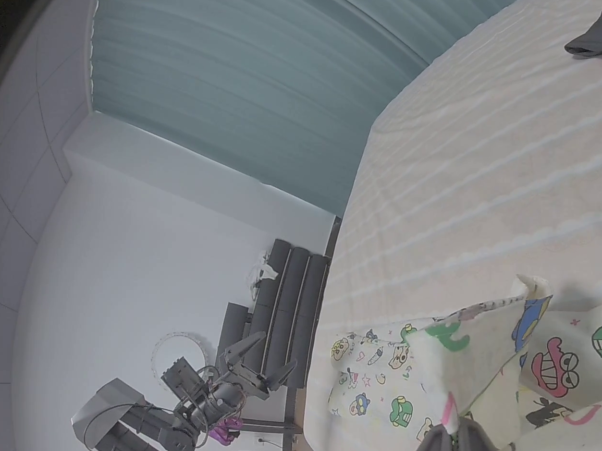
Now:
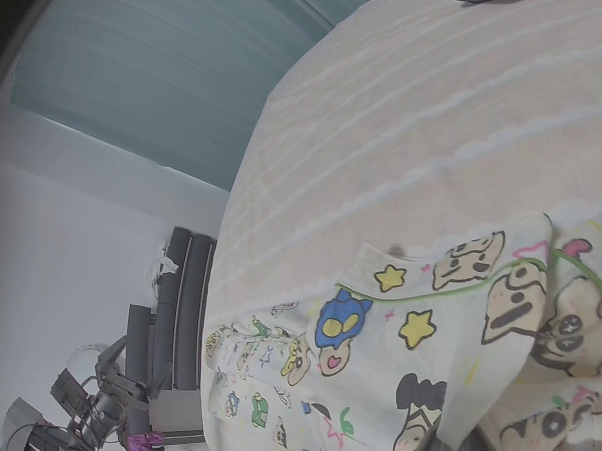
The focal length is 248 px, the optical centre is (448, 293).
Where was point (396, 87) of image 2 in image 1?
[534, 139]
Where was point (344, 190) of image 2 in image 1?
[499, 230]
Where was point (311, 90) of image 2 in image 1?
[428, 127]
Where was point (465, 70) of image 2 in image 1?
[601, 132]
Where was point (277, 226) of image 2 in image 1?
[420, 253]
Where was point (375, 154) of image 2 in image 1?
[528, 202]
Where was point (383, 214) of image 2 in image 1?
[546, 256]
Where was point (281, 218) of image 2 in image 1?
[424, 245]
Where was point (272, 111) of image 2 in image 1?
[382, 143]
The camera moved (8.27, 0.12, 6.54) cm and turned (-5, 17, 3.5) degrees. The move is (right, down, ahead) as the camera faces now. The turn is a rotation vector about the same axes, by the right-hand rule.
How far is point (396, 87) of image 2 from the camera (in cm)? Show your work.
In image 1: (534, 139)
Lens distortion: too large to triangulate
Depth by eye ≈ 25.8 cm
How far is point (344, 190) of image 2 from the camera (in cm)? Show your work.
In image 1: (499, 230)
Lens distortion: too large to triangulate
Depth by eye ≈ 25.4 cm
